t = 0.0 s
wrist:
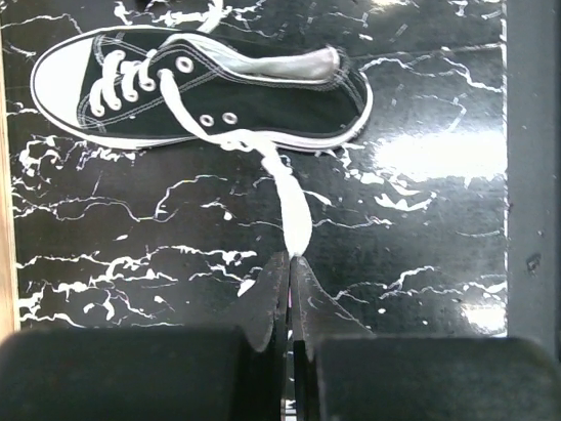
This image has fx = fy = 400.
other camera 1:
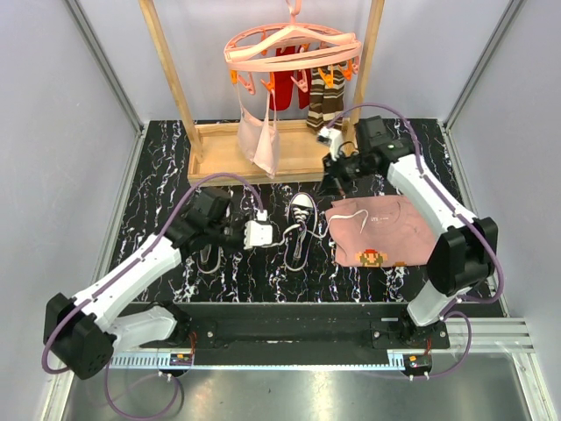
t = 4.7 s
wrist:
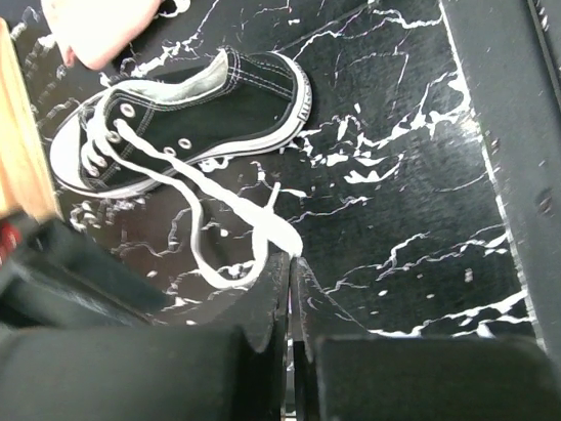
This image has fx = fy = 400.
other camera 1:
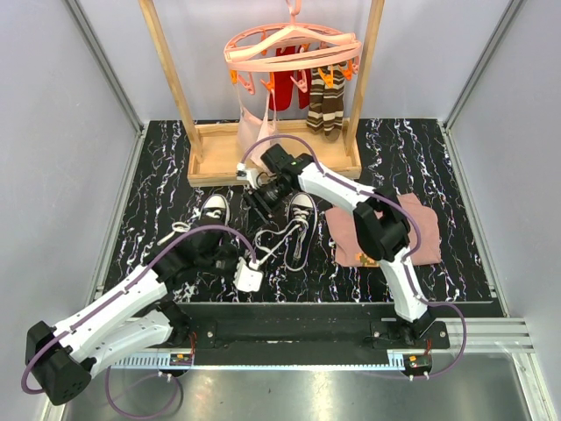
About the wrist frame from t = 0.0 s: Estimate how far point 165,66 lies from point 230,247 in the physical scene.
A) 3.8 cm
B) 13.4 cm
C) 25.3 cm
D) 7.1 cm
B) 13.4 cm
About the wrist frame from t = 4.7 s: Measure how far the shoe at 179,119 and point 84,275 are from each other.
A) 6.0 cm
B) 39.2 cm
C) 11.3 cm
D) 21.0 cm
C) 11.3 cm
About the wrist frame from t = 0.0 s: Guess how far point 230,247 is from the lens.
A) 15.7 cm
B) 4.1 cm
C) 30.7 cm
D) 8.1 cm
C) 30.7 cm
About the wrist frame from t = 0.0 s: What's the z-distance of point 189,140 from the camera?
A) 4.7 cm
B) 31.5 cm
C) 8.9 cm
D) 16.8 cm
B) 31.5 cm
